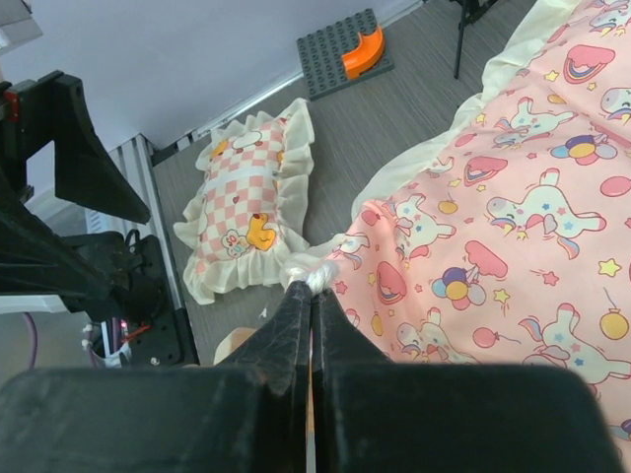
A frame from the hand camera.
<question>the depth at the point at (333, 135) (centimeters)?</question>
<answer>about 59.4cm</answer>
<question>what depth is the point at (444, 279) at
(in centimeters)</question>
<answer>about 29.6cm</answer>
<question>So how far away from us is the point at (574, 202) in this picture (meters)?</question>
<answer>about 0.270m</answer>
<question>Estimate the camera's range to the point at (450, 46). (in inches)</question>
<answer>about 23.1in</answer>
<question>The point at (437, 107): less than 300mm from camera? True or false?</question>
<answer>false</answer>
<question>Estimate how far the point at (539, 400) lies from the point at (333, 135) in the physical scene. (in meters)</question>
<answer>about 0.582m</answer>
